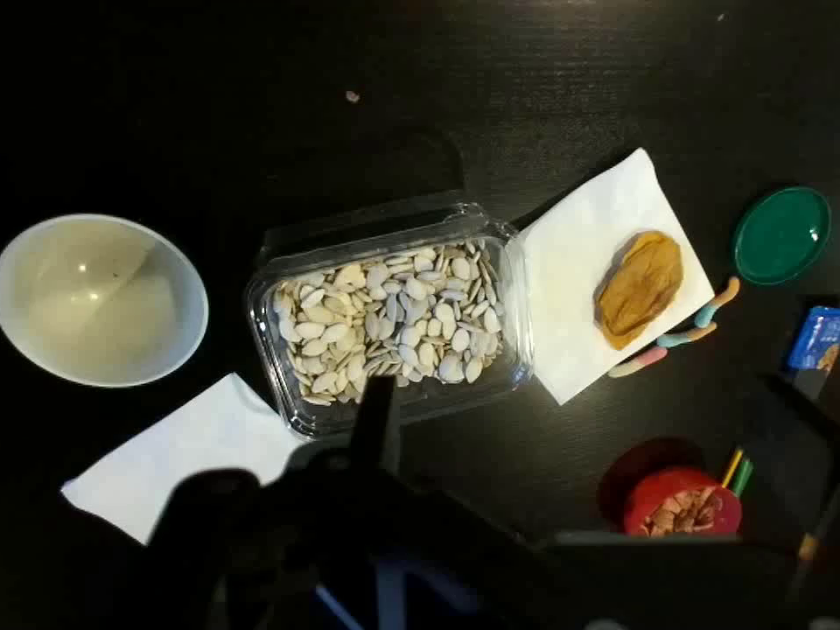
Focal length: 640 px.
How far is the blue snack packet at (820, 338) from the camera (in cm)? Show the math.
Physical size ≈ 6.3 cm
Edge pixels: (807, 368), (835, 308)
Size in the image = √((835 - 807)² + (368 - 308)²) = 66 px
Depth = focal length × physical size / size in the image = 640 × 6.3 / 66 = 61.1 cm
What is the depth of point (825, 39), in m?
0.469
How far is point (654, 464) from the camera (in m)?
0.649
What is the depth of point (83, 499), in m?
0.513
